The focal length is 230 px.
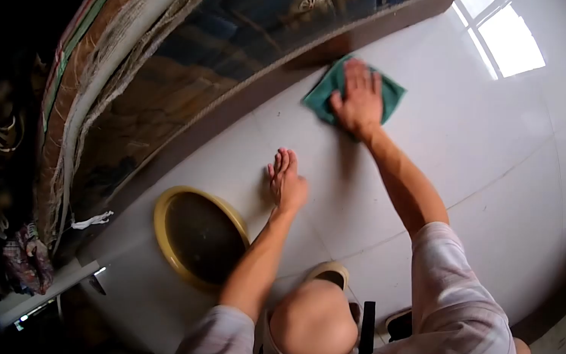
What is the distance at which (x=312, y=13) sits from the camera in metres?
0.181

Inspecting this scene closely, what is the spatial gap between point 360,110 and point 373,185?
0.188m

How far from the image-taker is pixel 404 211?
348 millimetres

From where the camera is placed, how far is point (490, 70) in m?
1.712

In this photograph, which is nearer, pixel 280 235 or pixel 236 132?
pixel 280 235

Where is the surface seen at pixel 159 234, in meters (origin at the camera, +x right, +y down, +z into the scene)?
(-0.389, 0.184, 0.642)

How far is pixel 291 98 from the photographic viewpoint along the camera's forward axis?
0.545 m

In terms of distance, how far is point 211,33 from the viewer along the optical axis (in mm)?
155

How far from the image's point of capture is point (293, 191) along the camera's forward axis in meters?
0.490

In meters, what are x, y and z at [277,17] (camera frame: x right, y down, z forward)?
(-0.009, -0.140, 0.171)

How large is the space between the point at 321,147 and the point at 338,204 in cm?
15.0

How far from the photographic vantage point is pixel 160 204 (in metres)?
0.613

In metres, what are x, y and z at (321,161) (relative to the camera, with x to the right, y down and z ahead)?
(0.092, -0.038, 0.555)

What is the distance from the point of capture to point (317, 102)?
0.518 meters

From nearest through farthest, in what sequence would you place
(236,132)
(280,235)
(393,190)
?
1. (393,190)
2. (280,235)
3. (236,132)

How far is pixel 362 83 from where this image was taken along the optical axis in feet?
1.536

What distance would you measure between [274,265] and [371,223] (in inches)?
11.45

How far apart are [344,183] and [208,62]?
17.27 inches

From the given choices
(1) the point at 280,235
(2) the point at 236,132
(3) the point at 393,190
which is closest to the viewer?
(3) the point at 393,190

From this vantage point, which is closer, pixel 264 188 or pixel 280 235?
pixel 280 235

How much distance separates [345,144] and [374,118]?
0.321ft

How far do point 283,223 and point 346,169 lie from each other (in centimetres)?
20.9
